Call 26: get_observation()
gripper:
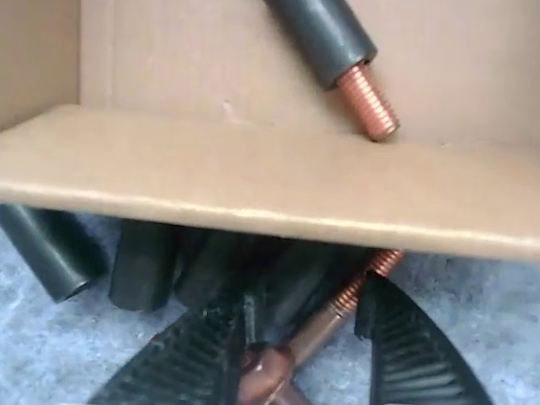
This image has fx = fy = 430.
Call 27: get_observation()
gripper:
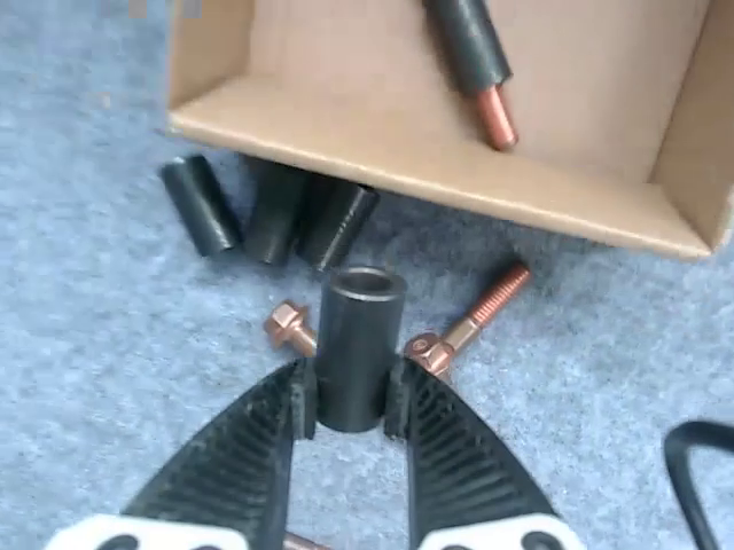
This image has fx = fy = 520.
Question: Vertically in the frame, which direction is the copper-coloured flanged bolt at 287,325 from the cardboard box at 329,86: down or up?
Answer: down

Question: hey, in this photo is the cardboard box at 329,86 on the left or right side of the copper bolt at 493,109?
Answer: left

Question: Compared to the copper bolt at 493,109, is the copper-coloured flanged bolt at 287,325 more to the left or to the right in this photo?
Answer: left

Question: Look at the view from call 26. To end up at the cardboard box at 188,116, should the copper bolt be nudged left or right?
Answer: left

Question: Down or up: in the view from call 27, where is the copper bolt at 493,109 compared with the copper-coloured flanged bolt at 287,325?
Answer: up

